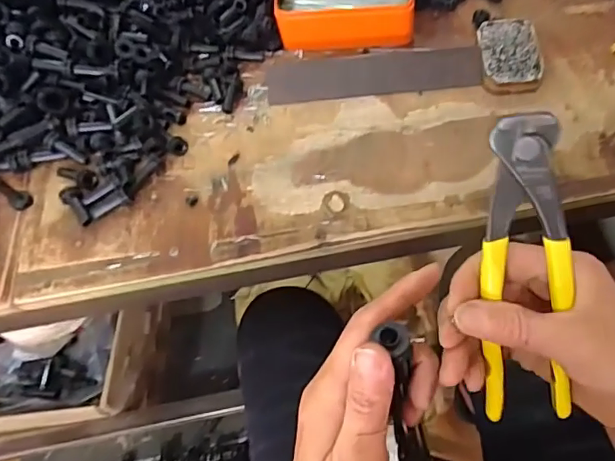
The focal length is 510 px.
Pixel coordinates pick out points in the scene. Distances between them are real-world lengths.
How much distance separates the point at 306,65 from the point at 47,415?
80.2 cm

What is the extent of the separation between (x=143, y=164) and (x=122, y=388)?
619 millimetres

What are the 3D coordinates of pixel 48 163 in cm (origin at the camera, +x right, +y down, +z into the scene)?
(-23.6, -6.3, 53.6)

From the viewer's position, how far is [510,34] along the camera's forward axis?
1.639 ft

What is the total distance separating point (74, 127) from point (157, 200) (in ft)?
0.362

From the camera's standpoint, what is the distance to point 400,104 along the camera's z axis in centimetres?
50.9

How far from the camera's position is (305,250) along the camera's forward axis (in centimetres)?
45.2

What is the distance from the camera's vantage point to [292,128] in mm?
514

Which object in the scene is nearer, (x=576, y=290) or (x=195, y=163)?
(x=576, y=290)

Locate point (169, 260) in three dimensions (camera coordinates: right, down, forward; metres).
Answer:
(-0.114, 0.026, 0.466)

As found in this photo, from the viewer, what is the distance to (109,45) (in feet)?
1.790

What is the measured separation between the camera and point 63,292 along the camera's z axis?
18.52 inches

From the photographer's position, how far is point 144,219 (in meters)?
0.492

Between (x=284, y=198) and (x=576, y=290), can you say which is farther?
(x=284, y=198)

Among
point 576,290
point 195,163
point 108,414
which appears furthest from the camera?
point 108,414

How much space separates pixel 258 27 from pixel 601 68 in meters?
0.362

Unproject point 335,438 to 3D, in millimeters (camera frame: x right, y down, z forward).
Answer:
(14, 96, 232)

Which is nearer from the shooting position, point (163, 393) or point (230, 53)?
point (230, 53)

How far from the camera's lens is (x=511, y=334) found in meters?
0.227

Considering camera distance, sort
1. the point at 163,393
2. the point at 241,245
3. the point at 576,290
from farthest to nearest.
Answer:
the point at 163,393 > the point at 241,245 > the point at 576,290

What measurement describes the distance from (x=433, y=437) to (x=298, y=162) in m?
0.716

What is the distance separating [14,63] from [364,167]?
34.1cm

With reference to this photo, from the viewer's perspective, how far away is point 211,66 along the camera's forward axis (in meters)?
0.553
